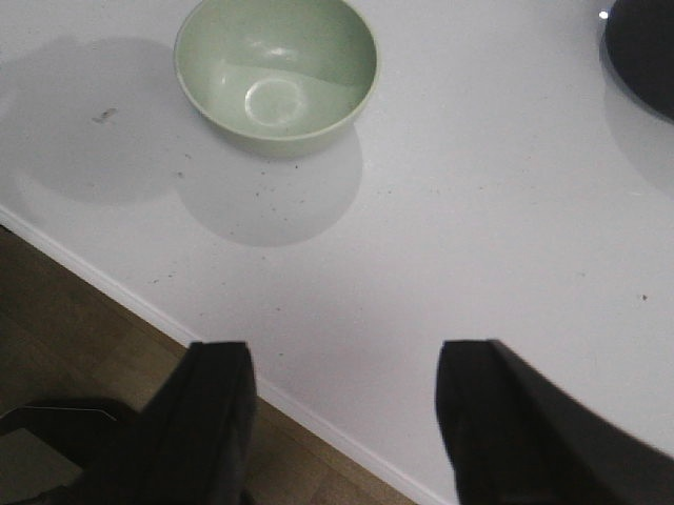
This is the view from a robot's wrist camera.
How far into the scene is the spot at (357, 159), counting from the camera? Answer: 15.0 inches
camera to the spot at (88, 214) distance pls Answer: 13.8 inches
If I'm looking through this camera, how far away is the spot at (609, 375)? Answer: 13.2 inches
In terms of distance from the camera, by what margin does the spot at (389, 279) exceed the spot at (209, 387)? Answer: 10.1 inches
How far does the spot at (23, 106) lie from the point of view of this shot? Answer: 14.8 inches
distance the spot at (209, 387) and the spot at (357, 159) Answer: 12.0 inches
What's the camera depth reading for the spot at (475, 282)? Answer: 13.9 inches
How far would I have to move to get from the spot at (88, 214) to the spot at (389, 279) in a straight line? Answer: 8.1 inches
